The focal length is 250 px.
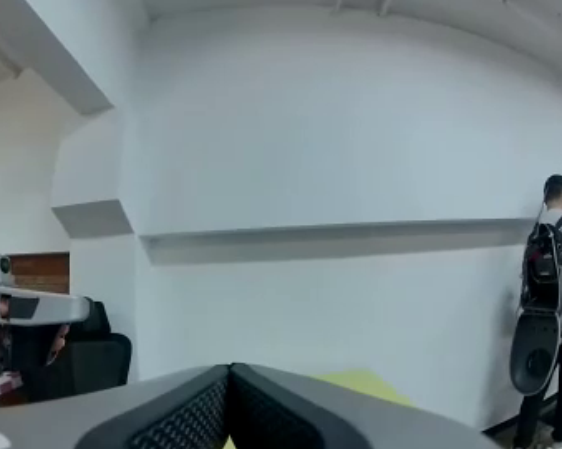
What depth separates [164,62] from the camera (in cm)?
131.2

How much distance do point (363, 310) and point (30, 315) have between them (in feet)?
4.36

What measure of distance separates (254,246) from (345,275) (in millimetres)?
495

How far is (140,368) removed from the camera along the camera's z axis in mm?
923

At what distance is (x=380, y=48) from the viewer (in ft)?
4.75

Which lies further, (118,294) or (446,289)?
(446,289)

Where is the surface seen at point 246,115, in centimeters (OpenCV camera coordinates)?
(-16.9, -57.6, 125.4)

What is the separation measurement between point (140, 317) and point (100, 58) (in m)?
1.27

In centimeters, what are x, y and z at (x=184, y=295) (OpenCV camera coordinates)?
(-49.3, 37.0, 119.2)

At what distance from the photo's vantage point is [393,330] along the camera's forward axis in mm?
1232

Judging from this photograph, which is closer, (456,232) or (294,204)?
(294,204)

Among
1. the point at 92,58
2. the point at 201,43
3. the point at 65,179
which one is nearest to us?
the point at 92,58

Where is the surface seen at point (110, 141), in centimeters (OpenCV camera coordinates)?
(-79.1, -41.2, 98.9)

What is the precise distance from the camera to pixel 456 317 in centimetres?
127.2

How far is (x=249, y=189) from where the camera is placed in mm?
1166

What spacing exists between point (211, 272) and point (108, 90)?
1.07 meters

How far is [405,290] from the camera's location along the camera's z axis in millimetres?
1280

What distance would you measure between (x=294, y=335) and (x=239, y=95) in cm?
130.1

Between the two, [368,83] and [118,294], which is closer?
[118,294]

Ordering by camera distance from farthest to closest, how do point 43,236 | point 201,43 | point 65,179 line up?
point 201,43
point 43,236
point 65,179

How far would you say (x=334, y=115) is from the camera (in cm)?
129.4

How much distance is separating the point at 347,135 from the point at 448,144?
2.042ft

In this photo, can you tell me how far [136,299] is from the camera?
39.21 inches
